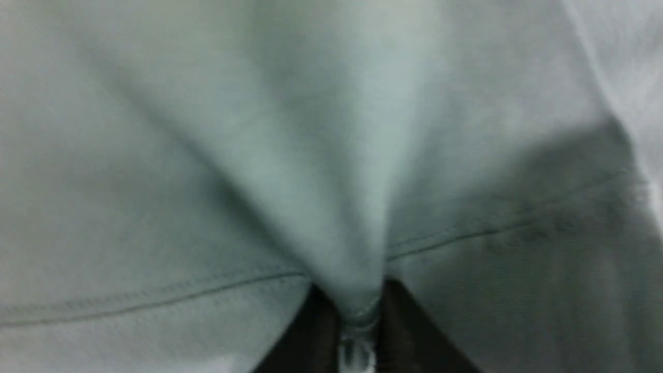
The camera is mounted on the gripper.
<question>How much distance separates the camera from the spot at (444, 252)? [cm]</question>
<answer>~12 cm.</answer>
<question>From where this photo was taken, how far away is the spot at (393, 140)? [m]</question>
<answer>~0.11 m.</answer>
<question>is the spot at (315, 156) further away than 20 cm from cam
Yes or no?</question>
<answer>No.</answer>
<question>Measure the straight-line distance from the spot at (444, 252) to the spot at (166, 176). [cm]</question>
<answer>~7 cm.</answer>
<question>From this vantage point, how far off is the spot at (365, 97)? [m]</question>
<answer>~0.10 m.</answer>
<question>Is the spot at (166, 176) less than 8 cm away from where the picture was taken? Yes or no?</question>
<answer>No.</answer>
